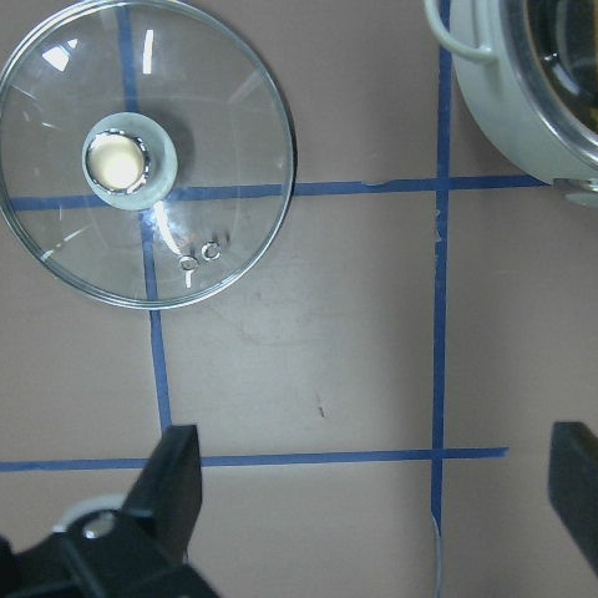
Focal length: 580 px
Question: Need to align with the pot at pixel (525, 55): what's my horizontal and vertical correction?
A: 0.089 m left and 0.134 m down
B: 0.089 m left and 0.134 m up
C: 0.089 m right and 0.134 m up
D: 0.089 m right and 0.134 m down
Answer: C

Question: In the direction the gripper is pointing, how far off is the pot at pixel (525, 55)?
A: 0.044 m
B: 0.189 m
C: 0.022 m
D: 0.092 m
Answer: B

